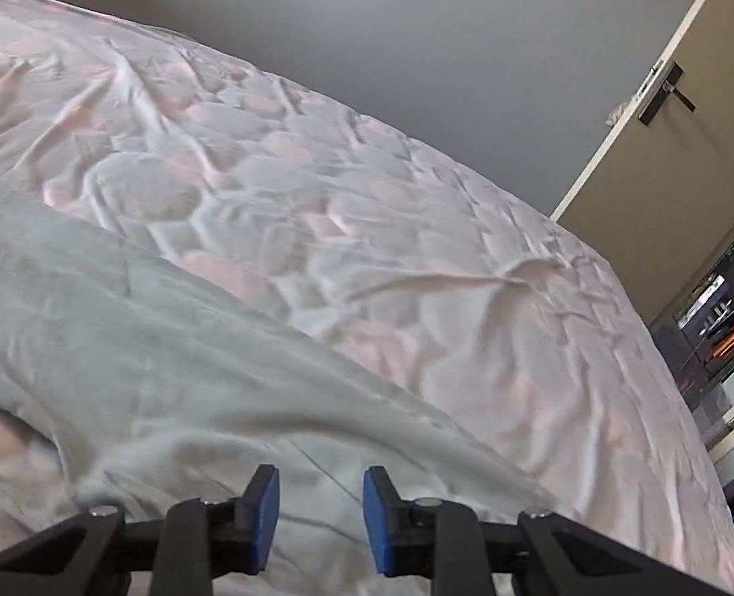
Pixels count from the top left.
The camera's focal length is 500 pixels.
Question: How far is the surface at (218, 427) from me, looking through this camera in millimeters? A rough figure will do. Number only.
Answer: 288

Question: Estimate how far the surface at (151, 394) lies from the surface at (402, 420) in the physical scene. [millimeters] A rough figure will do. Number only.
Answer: 179

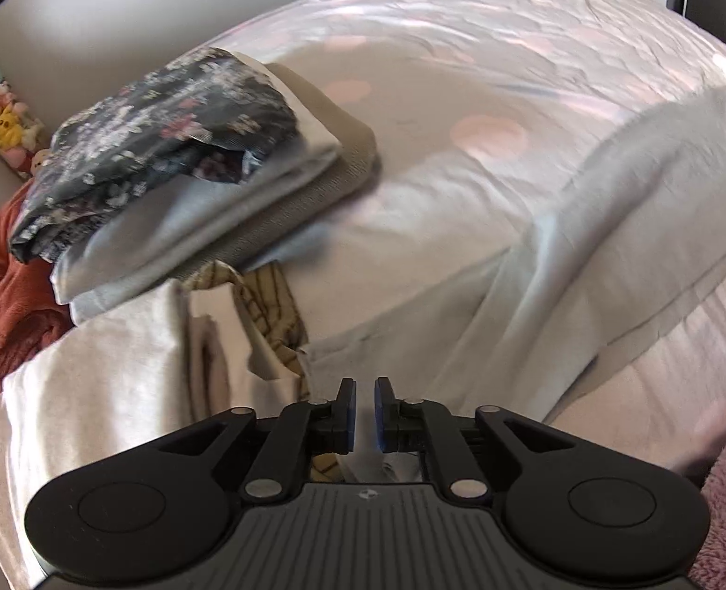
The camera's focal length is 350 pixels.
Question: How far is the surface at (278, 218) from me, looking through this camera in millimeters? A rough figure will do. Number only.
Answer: 261

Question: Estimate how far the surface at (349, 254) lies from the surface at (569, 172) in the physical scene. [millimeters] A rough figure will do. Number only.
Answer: 212

